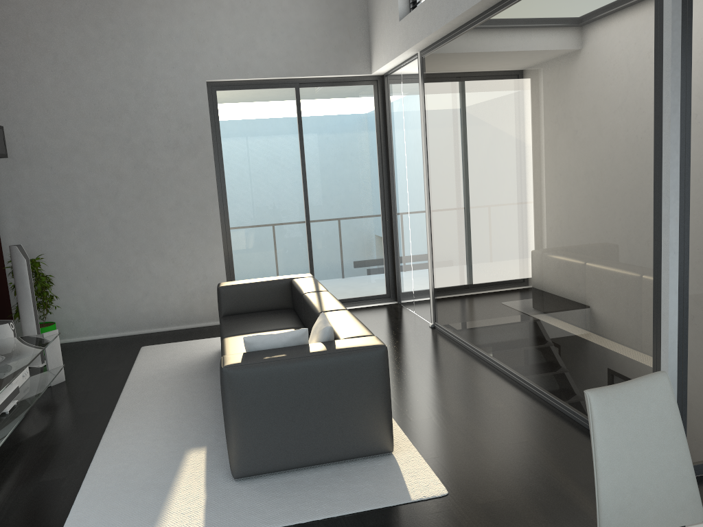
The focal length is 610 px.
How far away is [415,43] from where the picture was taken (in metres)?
5.46

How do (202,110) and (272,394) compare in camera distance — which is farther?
(202,110)

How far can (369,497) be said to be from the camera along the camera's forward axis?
3039mm

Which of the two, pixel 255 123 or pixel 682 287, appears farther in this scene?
pixel 255 123

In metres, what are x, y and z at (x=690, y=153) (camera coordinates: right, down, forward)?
(1.55, -0.50, 2.79)

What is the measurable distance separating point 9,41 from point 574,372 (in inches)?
240

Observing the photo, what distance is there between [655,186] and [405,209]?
3.98 metres

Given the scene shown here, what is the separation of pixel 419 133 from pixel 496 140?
67.6 inches

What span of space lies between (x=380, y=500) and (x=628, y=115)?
7.44ft

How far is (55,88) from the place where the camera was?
20.6 ft

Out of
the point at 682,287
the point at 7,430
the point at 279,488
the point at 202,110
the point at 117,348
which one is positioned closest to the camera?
the point at 682,287

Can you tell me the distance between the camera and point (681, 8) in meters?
2.68

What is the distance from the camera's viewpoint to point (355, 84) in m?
7.07

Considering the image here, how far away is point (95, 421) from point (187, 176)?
124 inches

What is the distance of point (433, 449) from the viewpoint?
3.52m

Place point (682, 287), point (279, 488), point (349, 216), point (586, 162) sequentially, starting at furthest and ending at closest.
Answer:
point (349, 216) > point (586, 162) > point (279, 488) > point (682, 287)

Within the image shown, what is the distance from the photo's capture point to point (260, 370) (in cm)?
323

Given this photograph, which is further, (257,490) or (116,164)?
(116,164)

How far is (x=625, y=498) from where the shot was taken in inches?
66.8

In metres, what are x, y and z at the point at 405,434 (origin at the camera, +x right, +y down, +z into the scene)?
(0.33, 1.05, 3.76)

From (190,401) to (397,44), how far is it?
3.84 metres

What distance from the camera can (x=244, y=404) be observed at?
3219mm

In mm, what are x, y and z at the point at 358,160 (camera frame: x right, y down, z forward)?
(85, -1214, 7199)
